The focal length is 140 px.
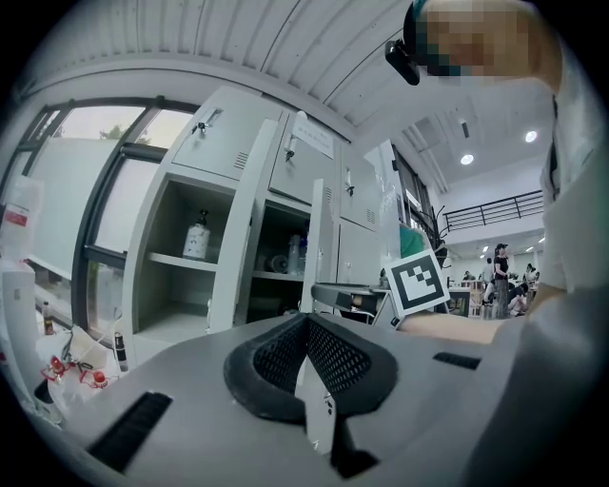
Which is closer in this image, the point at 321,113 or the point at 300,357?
the point at 300,357

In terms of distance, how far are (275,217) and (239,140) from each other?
0.298 meters

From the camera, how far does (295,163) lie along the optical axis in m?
0.469

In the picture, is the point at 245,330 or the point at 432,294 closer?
the point at 245,330

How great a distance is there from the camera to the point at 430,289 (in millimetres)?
127

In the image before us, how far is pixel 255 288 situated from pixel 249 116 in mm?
771

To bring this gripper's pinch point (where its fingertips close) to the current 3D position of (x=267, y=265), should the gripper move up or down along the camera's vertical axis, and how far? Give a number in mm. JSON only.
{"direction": "down", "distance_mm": 63}

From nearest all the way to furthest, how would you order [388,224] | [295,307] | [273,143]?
1. [273,143]
2. [295,307]
3. [388,224]

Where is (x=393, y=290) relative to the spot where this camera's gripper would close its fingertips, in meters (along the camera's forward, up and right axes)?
(0.038, -0.004, 0.095)

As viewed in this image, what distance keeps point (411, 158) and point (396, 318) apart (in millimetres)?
5375

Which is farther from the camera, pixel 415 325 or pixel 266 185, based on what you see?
pixel 266 185

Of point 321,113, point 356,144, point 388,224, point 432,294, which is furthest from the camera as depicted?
point 356,144

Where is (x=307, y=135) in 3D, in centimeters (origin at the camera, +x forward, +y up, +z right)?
(52.2, 44.6, 1.0)

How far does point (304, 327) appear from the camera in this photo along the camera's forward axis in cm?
9.8

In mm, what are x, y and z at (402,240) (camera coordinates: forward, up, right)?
(1245, 13, 940)

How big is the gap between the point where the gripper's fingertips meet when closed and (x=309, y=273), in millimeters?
142

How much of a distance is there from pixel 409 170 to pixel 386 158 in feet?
9.600

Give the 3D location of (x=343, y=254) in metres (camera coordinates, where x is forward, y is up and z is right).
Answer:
(0.531, -0.049, 0.146)

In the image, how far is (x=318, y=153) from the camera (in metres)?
0.541

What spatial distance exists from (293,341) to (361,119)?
81.18 inches

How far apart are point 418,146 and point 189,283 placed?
18.741 feet

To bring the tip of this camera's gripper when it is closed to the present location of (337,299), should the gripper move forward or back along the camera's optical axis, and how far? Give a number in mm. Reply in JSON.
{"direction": "forward", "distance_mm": 91}

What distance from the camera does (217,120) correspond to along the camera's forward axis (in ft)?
1.142

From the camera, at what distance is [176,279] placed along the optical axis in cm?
52.7

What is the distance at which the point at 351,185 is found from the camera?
0.620 meters

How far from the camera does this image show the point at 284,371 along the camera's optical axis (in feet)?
0.225

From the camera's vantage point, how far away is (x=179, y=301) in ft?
1.685
